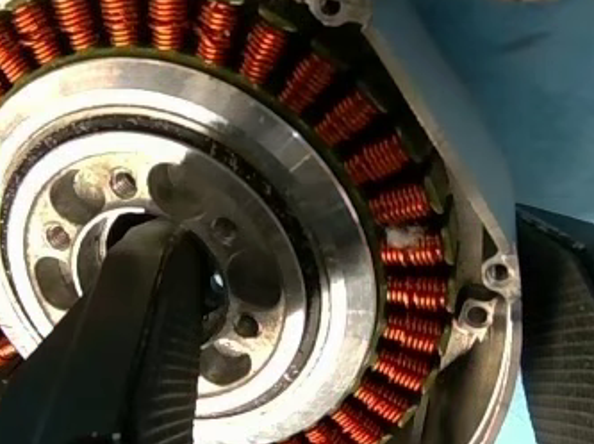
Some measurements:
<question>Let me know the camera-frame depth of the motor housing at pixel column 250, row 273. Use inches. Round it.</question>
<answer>Approximately 4 in.</answer>
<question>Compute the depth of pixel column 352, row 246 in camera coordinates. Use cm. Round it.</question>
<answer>Approximately 9 cm.</answer>
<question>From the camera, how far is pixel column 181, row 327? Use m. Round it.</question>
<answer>Approximately 0.08 m.</answer>
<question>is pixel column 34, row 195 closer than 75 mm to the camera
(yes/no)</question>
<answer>No.</answer>
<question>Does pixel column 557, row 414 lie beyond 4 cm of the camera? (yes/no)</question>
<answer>Yes.</answer>
